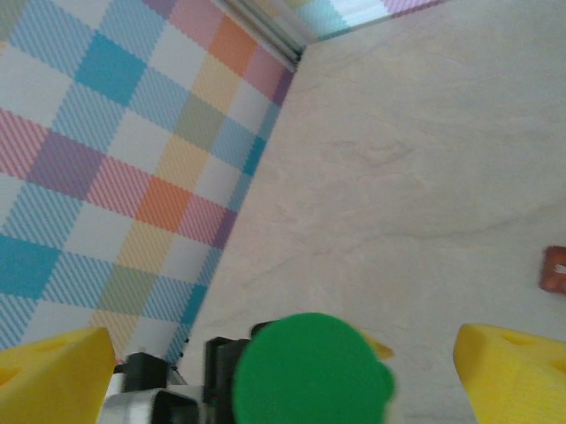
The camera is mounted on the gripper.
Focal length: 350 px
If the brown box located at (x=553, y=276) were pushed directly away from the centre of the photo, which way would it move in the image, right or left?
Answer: right
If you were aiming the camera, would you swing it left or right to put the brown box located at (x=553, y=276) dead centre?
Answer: right
